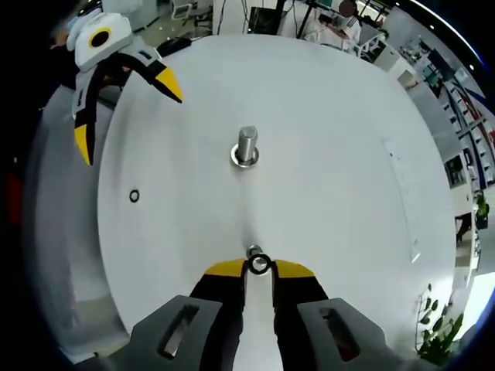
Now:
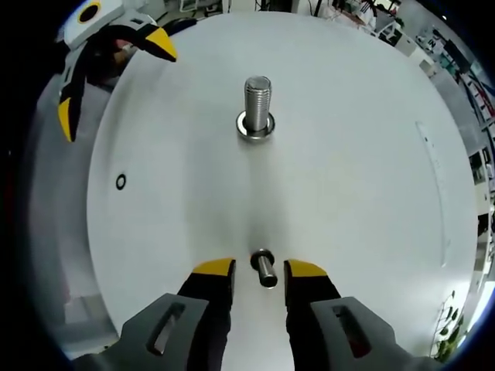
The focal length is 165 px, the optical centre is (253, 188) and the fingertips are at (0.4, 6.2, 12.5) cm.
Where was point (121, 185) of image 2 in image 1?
[134, 198]
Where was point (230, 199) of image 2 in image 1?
[227, 212]
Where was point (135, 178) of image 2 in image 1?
[147, 194]
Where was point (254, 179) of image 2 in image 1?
[244, 197]
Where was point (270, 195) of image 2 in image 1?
[256, 209]
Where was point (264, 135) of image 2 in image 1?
[250, 164]
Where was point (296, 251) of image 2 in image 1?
[282, 253]
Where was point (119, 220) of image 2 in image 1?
[133, 229]
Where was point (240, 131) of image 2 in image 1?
[233, 160]
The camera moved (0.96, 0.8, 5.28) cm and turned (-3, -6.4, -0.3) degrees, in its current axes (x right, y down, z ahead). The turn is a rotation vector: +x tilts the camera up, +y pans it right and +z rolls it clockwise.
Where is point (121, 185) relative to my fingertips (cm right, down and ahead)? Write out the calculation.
Same point in image 1: (134, 198)
Lens distortion: too large to triangulate
Depth by eye ≈ 14.5 cm
Right of the camera ≈ -15.3 cm
Down from the camera ≈ -0.4 cm
Offset = (right, down, depth) - fingertips = (-15.3, -0.4, 14.5) - (0.4, 6.2, 12.5) = (-15.7, -6.6, 2.0) cm
If I closed now, would that point be between the fingertips? no
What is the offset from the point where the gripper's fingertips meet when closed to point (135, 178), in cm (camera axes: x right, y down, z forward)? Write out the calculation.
Same point in image 1: (147, 194)
Lens distortion: too large to triangulate
Depth by eye ≈ 14.7 cm
Right of the camera ≈ -12.9 cm
Down from the camera ≈ -1.1 cm
Offset = (right, down, depth) - fingertips = (-12.9, -1.1, 14.7) - (0.4, 6.2, 12.5) = (-13.3, -7.3, 2.2) cm
If I closed now, would that point be between the fingertips? no
